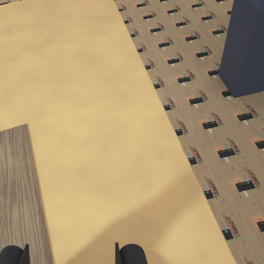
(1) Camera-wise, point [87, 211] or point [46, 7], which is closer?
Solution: point [87, 211]
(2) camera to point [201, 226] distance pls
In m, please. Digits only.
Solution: 0.345
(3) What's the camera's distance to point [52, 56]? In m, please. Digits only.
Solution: 0.555
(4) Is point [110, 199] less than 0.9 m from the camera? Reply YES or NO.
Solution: YES
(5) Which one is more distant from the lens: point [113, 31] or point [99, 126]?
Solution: point [113, 31]
